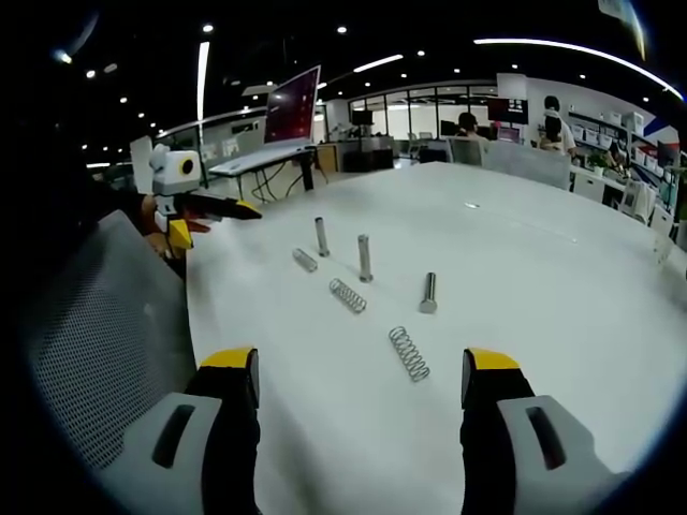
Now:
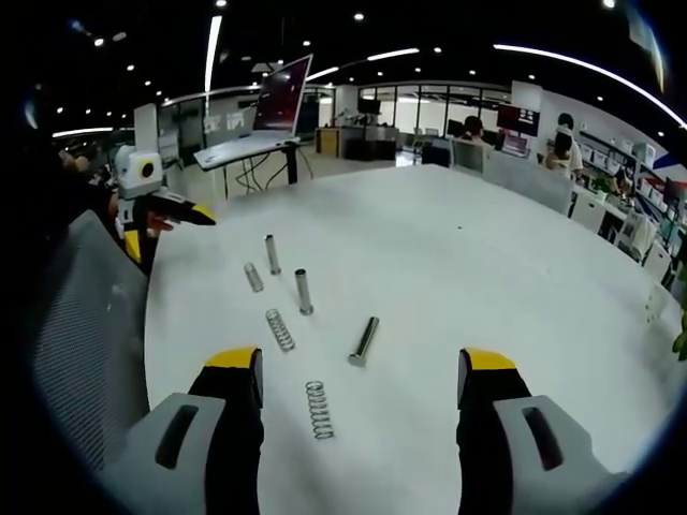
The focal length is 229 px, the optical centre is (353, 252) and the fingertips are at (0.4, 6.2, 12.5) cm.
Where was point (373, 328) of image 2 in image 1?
[433, 281]
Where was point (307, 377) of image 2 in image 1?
[388, 327]
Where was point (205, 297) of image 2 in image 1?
[257, 284]
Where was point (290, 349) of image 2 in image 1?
[362, 310]
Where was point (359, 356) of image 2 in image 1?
[430, 301]
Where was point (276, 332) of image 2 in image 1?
[345, 298]
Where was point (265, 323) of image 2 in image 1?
[328, 295]
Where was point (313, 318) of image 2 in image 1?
[374, 283]
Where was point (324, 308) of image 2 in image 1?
[382, 274]
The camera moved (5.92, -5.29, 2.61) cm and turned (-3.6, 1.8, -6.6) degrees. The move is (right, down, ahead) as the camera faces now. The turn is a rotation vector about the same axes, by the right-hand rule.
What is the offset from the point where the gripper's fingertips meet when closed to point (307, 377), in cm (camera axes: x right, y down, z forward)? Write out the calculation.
In image 1: (388, 327)
Lens distortion: too large to triangulate
Depth ≈ 18.6 cm
Right of the camera ≈ -4.2 cm
Down from the camera ≈ 11.6 cm
From the fingertips = (right, down, depth) − fingertips = (-4.2, 11.6, 18.6) − (0.4, 6.2, 12.5) = (-4.6, 5.4, 6.1) cm
Between the fingers? no
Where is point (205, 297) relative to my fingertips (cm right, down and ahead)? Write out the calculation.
In image 1: (257, 284)
Lens distortion: too large to triangulate
Depth ≈ 26.2 cm
Right of the camera ≈ -20.3 cm
Down from the camera ≈ 6.2 cm
From the fingertips = (right, down, depth) − fingertips = (-20.3, 6.2, 26.2) − (0.4, 6.2, 12.5) = (-20.7, 0.0, 13.7) cm
Between the fingers? no
